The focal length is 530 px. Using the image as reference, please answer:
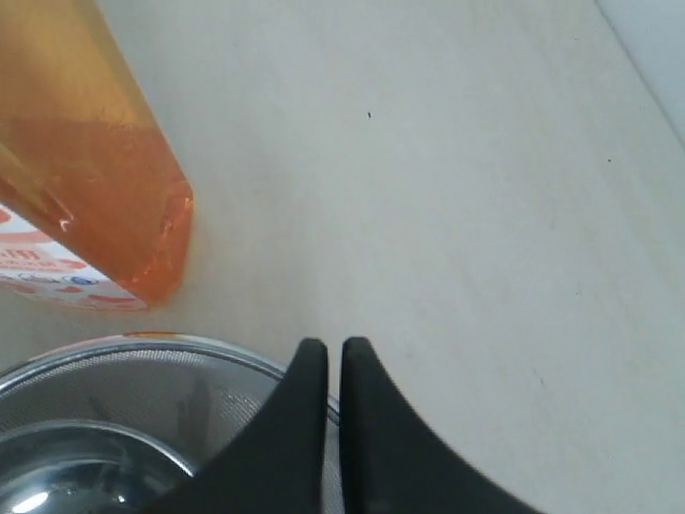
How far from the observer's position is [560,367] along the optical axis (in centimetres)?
28.2

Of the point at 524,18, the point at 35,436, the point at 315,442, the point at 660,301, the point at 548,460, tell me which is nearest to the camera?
the point at 315,442

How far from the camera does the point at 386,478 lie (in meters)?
0.07

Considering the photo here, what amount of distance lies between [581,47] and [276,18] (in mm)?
202

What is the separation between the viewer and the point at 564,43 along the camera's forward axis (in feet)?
1.16

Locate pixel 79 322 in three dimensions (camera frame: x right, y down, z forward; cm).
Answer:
(-13.3, 4.5, 27.2)

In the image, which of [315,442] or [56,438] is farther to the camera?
[56,438]

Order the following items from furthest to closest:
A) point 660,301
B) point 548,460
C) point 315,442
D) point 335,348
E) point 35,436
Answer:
point 660,301
point 548,460
point 35,436
point 335,348
point 315,442

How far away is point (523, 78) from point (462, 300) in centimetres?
15.4

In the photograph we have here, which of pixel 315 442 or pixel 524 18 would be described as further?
pixel 524 18

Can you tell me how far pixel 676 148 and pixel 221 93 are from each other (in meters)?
0.28

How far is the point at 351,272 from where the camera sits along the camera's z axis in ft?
0.95

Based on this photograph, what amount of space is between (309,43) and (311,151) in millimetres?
77

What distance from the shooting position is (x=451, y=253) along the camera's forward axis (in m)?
0.30

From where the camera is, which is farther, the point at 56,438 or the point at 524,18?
the point at 524,18

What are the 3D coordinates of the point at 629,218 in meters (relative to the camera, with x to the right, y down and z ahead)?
(0.171, -0.009, 0.315)

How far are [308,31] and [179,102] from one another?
9.5 cm

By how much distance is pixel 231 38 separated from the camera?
33.5cm

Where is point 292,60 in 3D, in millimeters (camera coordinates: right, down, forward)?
(-30, -109, 333)

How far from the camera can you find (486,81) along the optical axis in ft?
1.11

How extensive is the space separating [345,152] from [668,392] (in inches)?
8.60

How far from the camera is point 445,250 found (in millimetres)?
299

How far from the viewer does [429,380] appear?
274mm
